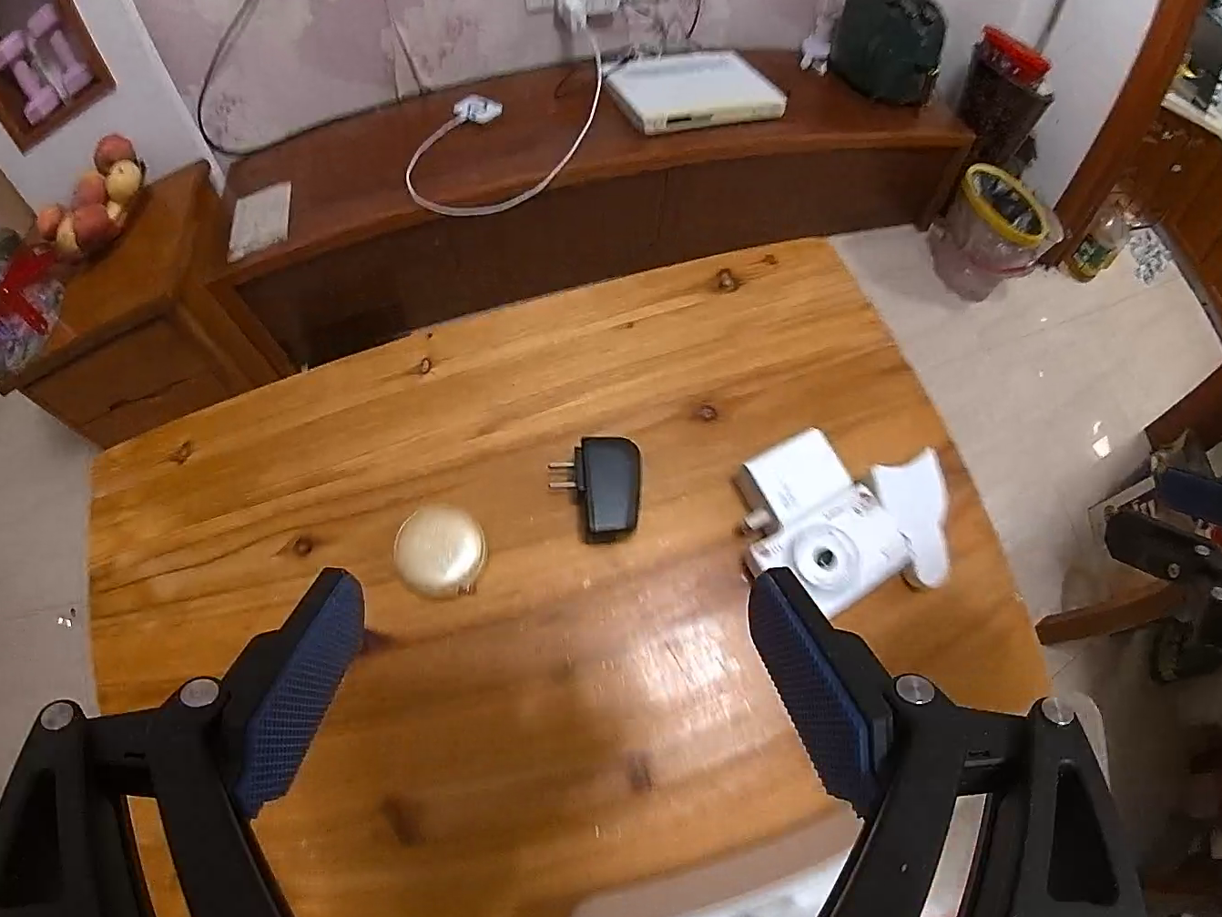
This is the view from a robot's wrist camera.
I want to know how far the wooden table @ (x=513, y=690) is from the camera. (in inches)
10.5 in or so.

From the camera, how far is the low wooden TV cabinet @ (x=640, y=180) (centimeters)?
The depth is 90.0 cm.

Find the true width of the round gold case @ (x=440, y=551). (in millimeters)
Somewhere near 51 mm.

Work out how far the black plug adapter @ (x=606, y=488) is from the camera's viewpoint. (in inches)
11.5 in.

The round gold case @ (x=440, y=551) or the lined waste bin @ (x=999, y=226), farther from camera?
It would be the lined waste bin.

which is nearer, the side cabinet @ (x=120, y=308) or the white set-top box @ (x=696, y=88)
The side cabinet.

